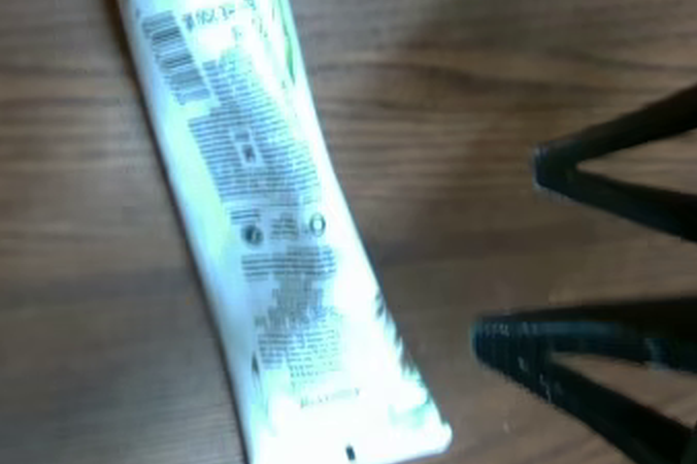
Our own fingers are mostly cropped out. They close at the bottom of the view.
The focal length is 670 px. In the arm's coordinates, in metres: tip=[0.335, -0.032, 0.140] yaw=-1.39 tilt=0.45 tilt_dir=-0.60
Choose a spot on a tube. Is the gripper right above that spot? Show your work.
Tube: at (333, 401)
Where the gripper would land: (182, 252)
Offset right in the picture: about 0.046 m
Offset up in the picture: about -0.049 m
Picture right, in the arm's axes = (cos(yaw), sin(yaw)) = (cos(-1.39), sin(-1.39)) = (0.180, -0.984)
Picture up, in the arm's axes = (-sin(yaw), cos(yaw)) = (0.984, 0.180)
Move = offset right * picture right + offset up * picture up = 0.046 * (0.180, -0.984) + (-0.049) * (0.984, 0.180) = (-0.040, -0.054) m
Target = tip + move = (0.335, -0.032) + (-0.040, -0.054) = (0.295, -0.086) m
Length of the move = sqrt((-0.040)^2 + (-0.054)^2) = 0.067 m
Lined up (within 0.02 m)? 0.067 >= 0.02, so no
